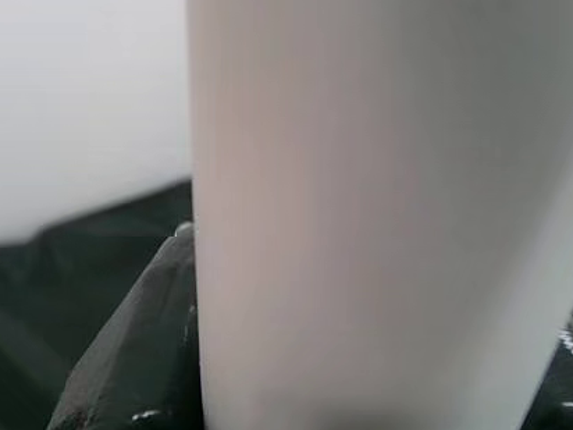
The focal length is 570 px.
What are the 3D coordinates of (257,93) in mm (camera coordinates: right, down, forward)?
(-3, -11, 52)

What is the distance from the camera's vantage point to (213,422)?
0.060 metres

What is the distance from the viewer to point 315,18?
0.047 meters

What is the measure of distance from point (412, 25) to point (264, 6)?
0.013m

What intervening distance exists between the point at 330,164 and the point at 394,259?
0.45 inches

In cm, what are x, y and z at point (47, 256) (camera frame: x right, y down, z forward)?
(-23.4, 4.0, 54.3)

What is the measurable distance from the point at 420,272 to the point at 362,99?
1.8 centimetres

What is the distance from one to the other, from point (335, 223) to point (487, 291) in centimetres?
1.7

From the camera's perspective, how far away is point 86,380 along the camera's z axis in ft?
0.198

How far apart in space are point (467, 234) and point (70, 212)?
22.68 inches

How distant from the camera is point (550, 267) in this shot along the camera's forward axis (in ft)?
0.187

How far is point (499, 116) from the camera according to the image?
0.048 metres

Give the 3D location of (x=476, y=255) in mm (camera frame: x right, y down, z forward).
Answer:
(18, 4, 54)

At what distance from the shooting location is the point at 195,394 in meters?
0.060

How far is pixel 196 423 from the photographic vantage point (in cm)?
6.0

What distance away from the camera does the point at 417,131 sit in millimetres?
49

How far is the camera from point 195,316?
0.067m
